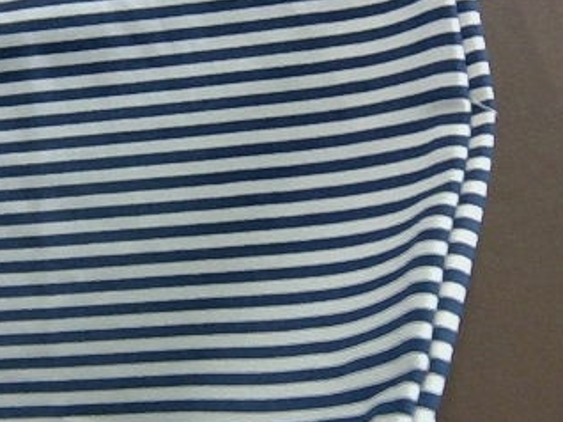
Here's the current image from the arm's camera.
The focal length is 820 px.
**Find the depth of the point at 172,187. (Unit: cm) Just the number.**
21.7

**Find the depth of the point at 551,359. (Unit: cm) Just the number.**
20.3

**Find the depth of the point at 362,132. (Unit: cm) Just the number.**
20.9

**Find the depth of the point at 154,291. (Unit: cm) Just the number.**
21.7

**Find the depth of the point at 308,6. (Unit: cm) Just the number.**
21.4

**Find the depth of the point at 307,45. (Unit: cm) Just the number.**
21.3

